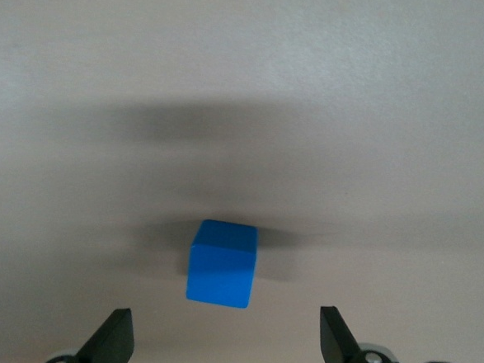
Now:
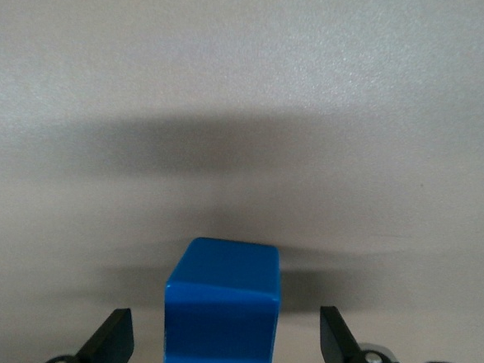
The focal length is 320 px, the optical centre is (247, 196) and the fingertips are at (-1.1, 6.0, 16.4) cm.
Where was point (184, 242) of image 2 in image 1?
[196, 216]
